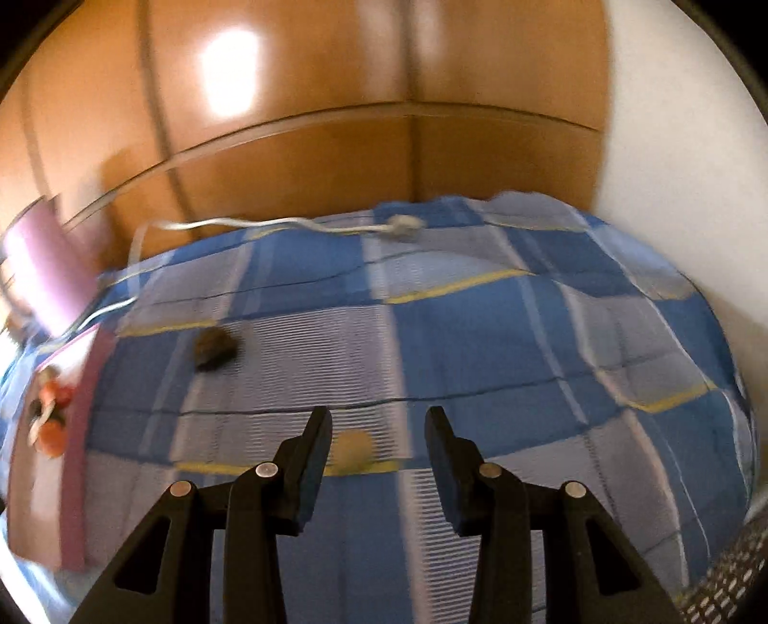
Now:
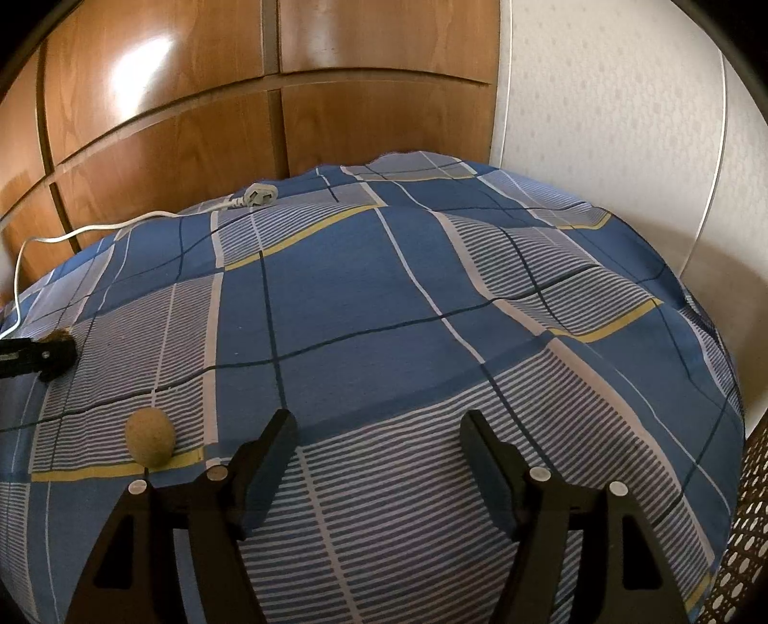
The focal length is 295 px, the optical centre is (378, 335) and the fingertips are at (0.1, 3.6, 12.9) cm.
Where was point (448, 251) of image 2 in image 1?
[568, 323]
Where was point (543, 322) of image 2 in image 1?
[625, 395]
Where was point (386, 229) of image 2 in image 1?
[526, 296]
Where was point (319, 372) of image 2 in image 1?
[478, 412]
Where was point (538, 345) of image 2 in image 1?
[618, 413]
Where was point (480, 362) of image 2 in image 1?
[580, 420]
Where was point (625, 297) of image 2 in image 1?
[687, 379]
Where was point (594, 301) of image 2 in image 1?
[663, 379]
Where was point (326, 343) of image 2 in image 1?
[482, 391]
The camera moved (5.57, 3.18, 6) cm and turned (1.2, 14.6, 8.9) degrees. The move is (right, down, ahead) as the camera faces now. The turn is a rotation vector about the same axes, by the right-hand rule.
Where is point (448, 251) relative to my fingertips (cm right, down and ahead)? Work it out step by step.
Match in image 1: (568, 323)
Lens distortion: large, but it mostly cancels out here
Corrected for the turn = (568, 323) rotated by (-1.2, -14.6, -8.9) degrees = (472, 310)
Disparity in y = 310 − 251 = 59 px
Pixels from centre = 310 − 335 = -25 px
Depth = (focal length × move down − pixels from centre × move ahead) / disparity = (295 × 3.18 − (-25) × 6) / 59 = (938.1 − (-150)) / 59 = 1088.1 / 59 = 18.4 cm
Right of the camera ≈ 4.6 cm
Down from the camera ≈ -5.5 cm
Offset = (right, down, depth) − fingertips = (4.6, -5.5, 18.4) − (0.1, 3.6, 12.9) = (4.5, -9.1, 5.5) cm
Is that point where the fingertips would close? no
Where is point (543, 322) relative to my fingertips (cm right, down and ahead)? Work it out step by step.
Match in image 1: (625, 395)
Lens distortion: too large to triangulate
Estimated depth ≈ 14.9 cm
Right of the camera ≈ 9.4 cm
Down from the camera ≈ -0.7 cm
Offset = (right, down, depth) − fingertips = (9.4, -0.7, 14.9) − (0.1, 3.6, 12.9) = (9.3, -4.3, 2.0) cm
Is that point where the fingertips would close? no
